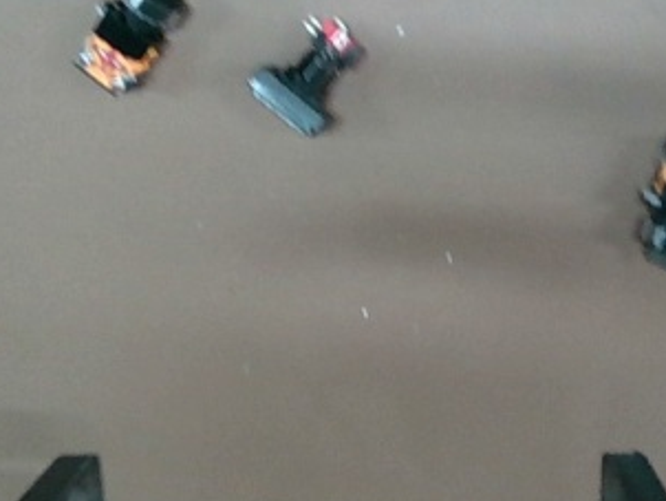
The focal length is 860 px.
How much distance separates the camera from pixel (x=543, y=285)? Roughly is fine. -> 21 in
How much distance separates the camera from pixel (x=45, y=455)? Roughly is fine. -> 26 in
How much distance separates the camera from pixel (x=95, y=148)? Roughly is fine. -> 22 in
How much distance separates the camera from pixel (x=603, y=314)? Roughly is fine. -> 21 in
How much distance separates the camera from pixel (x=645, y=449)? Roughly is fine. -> 22 in
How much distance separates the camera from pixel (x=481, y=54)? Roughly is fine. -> 20 in
